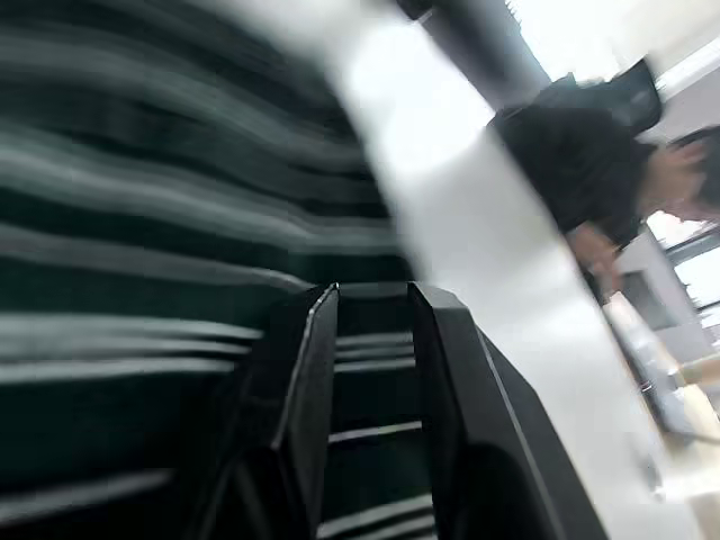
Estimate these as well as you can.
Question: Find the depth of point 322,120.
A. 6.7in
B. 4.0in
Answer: A

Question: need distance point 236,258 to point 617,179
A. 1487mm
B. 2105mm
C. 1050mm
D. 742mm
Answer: C

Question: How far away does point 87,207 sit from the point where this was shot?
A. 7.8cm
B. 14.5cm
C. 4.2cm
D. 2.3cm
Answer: A

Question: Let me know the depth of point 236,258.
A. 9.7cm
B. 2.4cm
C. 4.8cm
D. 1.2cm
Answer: A

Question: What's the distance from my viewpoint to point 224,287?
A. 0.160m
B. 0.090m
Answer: B

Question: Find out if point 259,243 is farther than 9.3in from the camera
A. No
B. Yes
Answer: A

